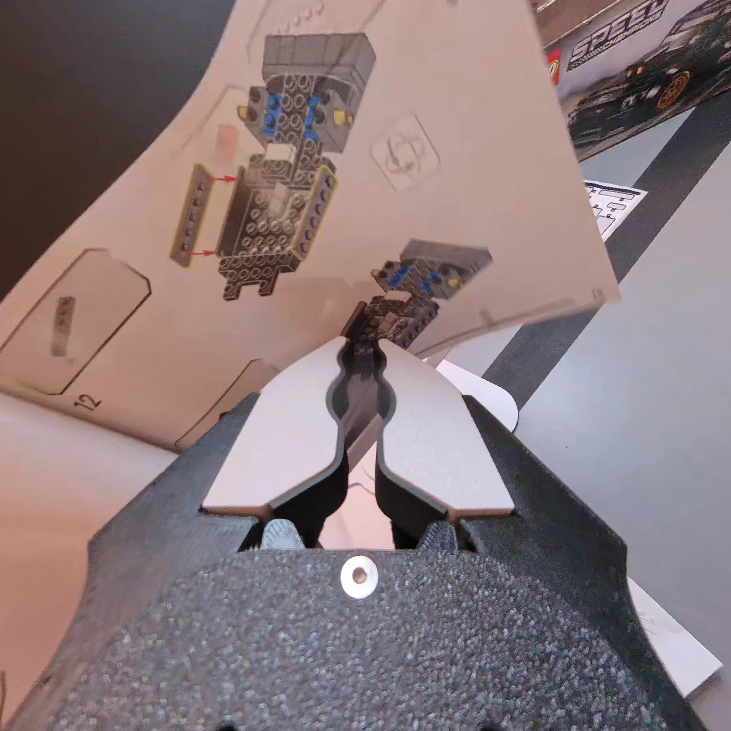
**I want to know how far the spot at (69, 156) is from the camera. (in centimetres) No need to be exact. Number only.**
9

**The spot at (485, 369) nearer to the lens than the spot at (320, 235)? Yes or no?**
No.

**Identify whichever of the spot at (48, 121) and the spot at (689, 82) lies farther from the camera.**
spot at (689, 82)

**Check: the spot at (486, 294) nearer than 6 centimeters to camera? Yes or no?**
No.

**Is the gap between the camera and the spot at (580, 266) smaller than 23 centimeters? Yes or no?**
Yes.

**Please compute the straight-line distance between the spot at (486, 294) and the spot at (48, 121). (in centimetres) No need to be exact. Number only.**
15

